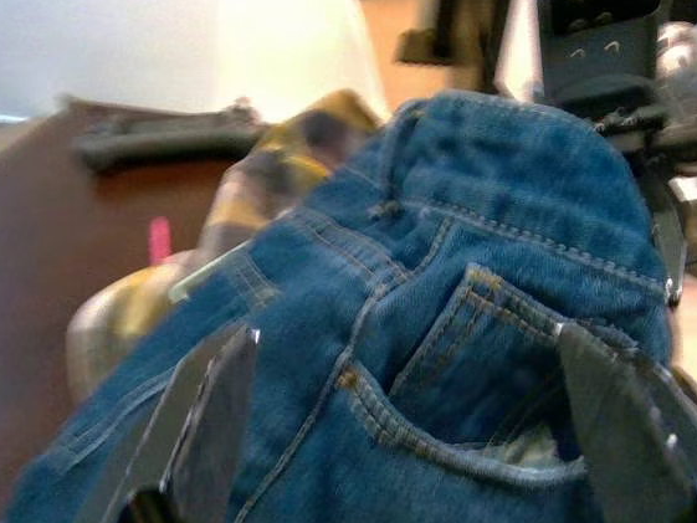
Camera distance of the surface at [666, 5]?
1) 15 inches
2) 7 inches
3) 32 inches

2

I'm trying to tell which is farther from the camera, the surface at [136, 492] or the surface at [598, 179].
1) the surface at [136, 492]
2) the surface at [598, 179]

2

Estimate how far the surface at [666, 5] lies from the surface at [598, 179] in the physical scene.
1) 2 inches
2) 4 inches

2

